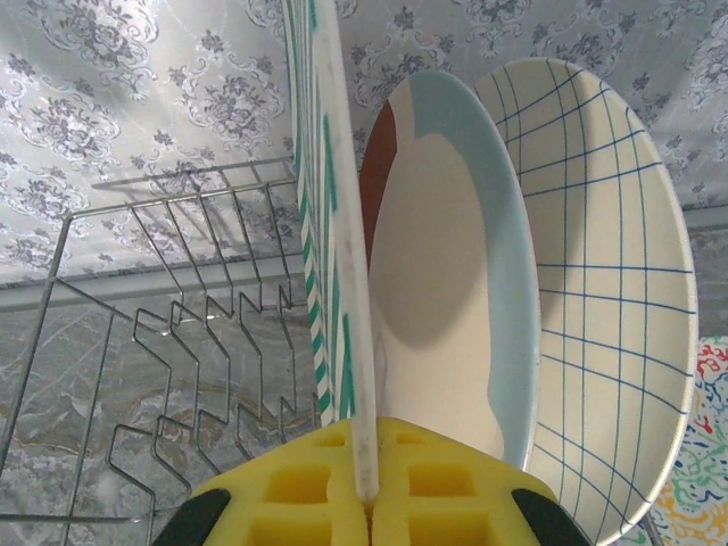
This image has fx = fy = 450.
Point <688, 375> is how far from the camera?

About 13.4 cm.

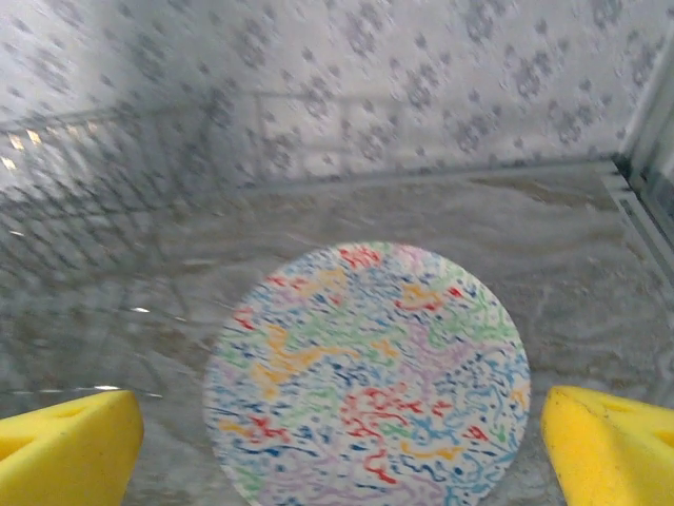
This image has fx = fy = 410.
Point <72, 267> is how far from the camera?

About 47.2 cm.

